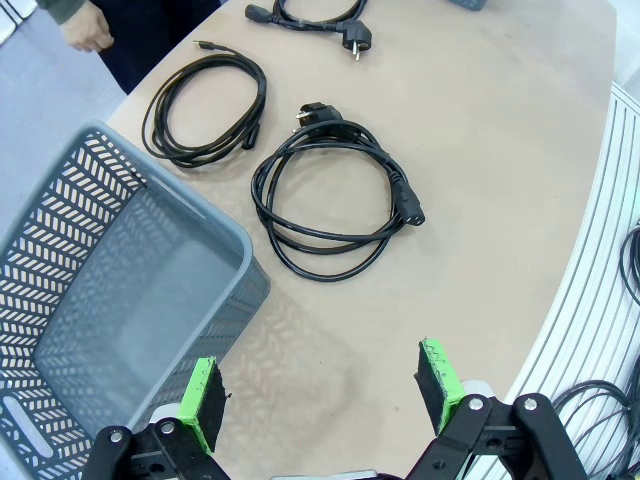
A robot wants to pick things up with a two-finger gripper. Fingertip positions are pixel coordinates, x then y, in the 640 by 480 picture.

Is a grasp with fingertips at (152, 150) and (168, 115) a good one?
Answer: No

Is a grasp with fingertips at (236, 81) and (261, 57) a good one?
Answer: Yes

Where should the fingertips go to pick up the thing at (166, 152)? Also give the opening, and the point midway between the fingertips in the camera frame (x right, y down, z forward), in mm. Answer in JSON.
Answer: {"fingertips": [[241, 110], [273, 117]], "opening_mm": 42, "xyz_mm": [-81, -168, 391]}

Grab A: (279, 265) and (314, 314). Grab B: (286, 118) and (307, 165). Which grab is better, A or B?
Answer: B

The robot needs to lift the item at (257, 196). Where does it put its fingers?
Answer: [[282, 137], [301, 169]]

